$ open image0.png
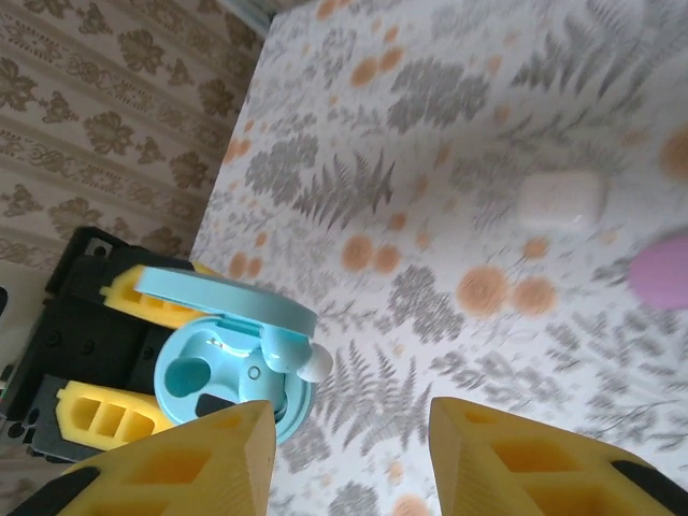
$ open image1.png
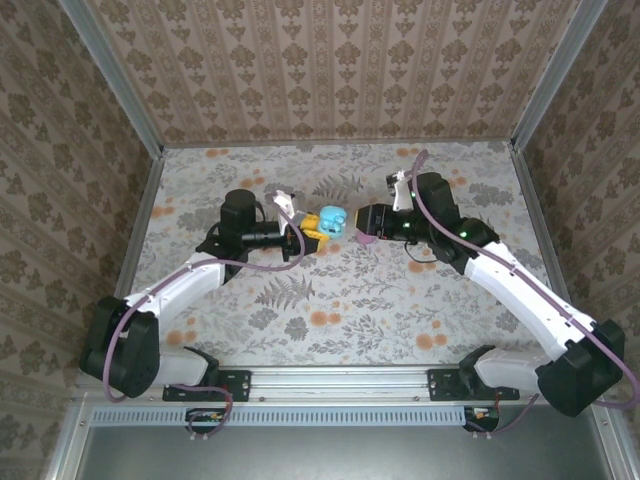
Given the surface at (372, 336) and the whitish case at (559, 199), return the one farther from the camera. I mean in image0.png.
surface at (372, 336)
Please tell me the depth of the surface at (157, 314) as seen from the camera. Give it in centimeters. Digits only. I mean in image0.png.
16.7
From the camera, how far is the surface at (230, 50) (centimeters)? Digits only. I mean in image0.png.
76.4
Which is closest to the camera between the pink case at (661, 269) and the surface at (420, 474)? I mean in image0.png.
pink case at (661, 269)
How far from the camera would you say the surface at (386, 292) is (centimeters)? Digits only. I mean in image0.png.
40.9
